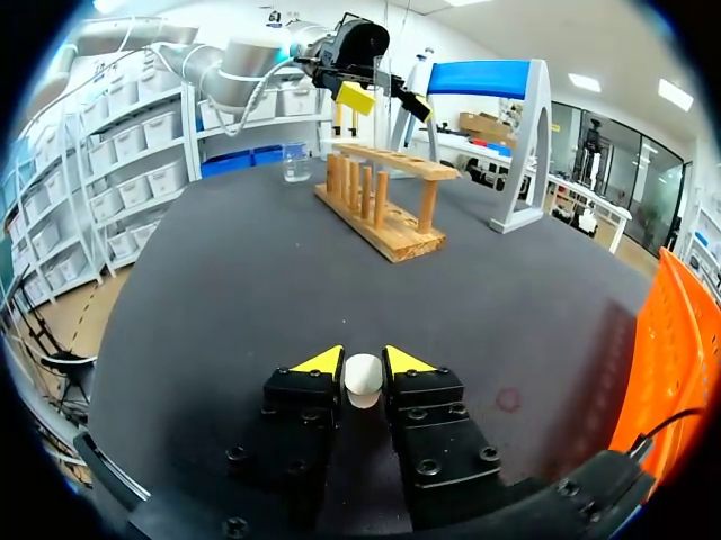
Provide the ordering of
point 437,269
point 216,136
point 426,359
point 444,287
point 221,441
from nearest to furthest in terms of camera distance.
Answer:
1. point 221,441
2. point 426,359
3. point 444,287
4. point 437,269
5. point 216,136

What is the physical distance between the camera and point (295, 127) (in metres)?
2.037

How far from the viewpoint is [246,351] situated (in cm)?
13.3

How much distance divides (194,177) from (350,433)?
198.8cm

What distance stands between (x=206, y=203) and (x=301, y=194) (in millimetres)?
199

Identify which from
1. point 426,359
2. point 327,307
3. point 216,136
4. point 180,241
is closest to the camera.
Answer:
point 426,359

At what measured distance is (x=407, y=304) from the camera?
17.5 centimetres

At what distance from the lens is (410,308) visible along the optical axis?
0.171m

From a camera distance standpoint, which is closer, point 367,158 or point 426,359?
point 426,359

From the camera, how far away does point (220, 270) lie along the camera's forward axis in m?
0.203

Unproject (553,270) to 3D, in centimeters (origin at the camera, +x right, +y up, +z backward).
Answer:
(22.1, -0.9, -21.5)

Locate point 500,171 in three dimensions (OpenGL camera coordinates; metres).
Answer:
(1.885, 1.274, -2.755)

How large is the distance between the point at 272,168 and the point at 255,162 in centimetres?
117.5

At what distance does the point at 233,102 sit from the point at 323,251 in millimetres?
330

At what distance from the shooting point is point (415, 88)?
1.157ft

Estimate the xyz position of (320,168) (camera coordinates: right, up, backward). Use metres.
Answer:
(-0.120, 0.252, -0.591)

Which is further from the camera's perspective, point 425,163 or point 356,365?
point 425,163

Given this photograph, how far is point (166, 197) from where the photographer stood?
132.7cm

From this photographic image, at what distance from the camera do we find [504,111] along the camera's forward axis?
314.7cm

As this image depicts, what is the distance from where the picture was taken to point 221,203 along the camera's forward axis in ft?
1.218

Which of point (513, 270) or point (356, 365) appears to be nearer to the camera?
point (356, 365)

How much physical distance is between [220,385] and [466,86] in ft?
1.608

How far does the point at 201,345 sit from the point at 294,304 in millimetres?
80
